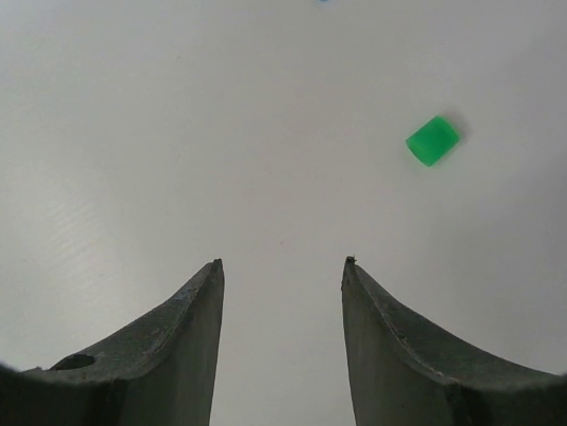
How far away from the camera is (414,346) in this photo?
8.3 centimetres

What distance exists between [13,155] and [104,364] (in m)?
0.353

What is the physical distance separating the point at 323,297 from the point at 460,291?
0.099 meters

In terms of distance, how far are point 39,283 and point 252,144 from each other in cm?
19.3

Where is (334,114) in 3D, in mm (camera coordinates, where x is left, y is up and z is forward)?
(-39, 75, 351)

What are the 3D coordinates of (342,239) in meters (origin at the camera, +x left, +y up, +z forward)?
(-0.043, -0.020, 0.335)

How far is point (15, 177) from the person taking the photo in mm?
359

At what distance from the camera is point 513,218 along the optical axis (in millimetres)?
330

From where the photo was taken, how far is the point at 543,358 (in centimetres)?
31.3

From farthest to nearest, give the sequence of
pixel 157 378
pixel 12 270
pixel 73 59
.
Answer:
pixel 73 59, pixel 12 270, pixel 157 378

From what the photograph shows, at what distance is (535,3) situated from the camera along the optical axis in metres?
0.355

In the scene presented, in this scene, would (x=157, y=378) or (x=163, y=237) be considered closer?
(x=157, y=378)

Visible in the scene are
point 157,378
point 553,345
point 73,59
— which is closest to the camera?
point 157,378

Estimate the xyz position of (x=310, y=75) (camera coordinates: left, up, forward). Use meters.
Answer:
(-0.021, 0.107, 0.357)

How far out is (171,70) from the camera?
1.198 ft

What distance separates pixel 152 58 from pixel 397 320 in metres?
0.335

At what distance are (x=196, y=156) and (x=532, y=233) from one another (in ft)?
0.838

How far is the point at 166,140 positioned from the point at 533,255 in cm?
28.7

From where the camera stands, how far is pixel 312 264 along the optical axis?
0.334m

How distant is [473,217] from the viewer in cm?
33.2

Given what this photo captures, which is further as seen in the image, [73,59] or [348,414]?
[73,59]

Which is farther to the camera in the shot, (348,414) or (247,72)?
(247,72)

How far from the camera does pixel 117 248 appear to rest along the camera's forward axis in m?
0.344
